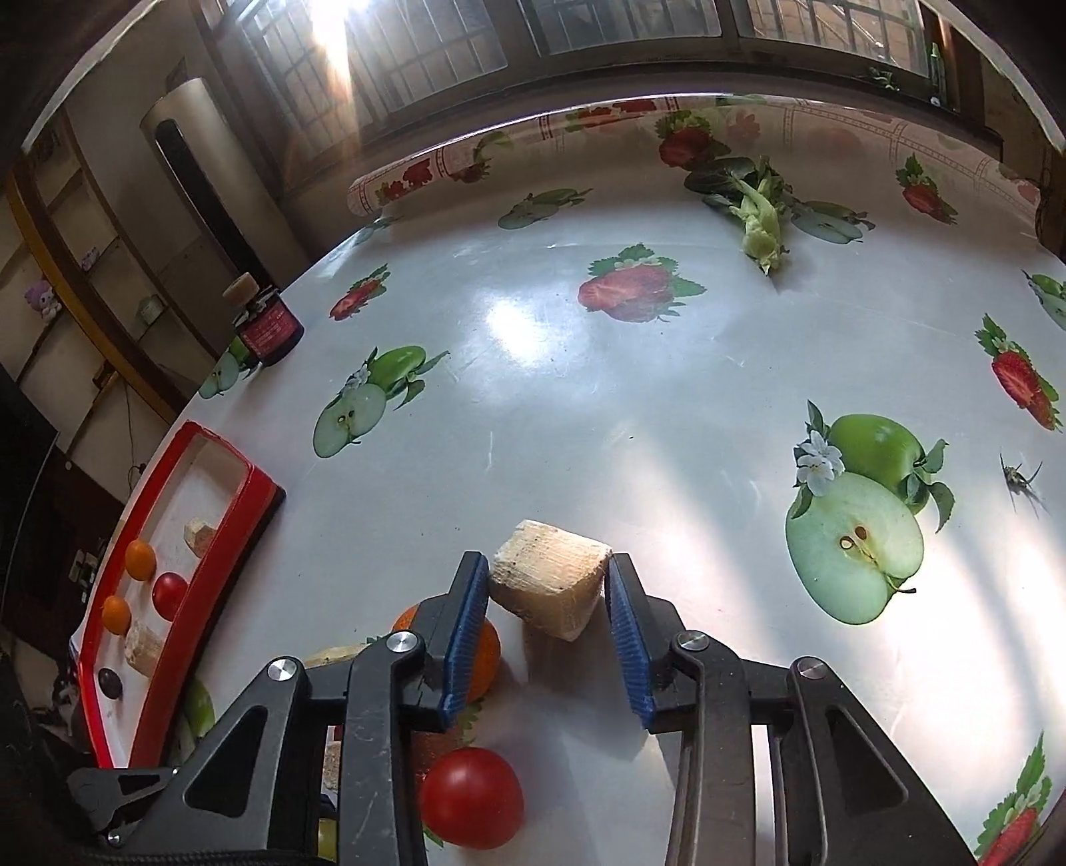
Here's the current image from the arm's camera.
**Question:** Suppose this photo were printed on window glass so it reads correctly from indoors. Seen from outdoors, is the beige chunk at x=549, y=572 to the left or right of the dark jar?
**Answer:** left

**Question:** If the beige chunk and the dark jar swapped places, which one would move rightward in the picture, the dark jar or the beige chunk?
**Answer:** the dark jar

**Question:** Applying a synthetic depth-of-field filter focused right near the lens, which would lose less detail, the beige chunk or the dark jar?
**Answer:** the beige chunk

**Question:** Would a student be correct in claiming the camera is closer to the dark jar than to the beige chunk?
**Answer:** no

